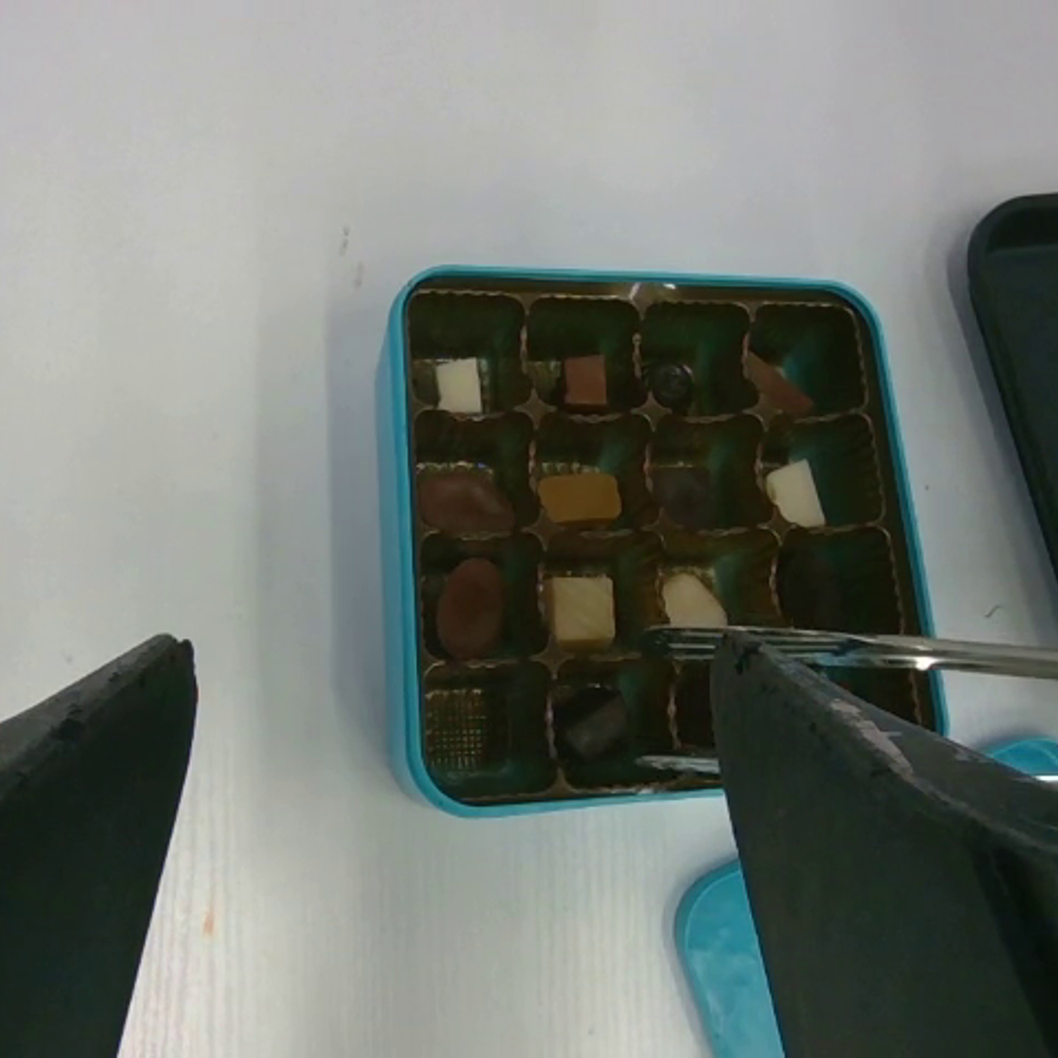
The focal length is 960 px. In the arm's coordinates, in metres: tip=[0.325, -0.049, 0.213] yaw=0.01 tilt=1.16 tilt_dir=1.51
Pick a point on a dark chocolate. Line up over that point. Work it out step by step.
Dark chocolate: at (470, 607)
Going straight down, the gripper lands at: (372, 736)
Gap right in the picture ≈ 0.032 m
Gap up in the picture ≈ 0.043 m
Picture right, in the arm's axes = (cos(yaw), sin(yaw)) = (cos(0.01), sin(0.01)) = (1.000, 0.010)
Picture up, in the arm's axes = (-sin(yaw), cos(yaw)) = (-0.010, 1.000)
Move = gap right * picture right + gap up * picture up = 0.032 * (1.000, 0.010) + 0.043 * (-0.010, 1.000) = (0.032, 0.043) m
Target = tip + move = (0.325, -0.049) + (0.032, 0.043) = (0.357, -0.006) m
Distance to move = sqrt(0.032^2 + 0.043^2) = 0.054 m
Already lined up (within 0.02 m)? 0.054 >= 0.02, so no
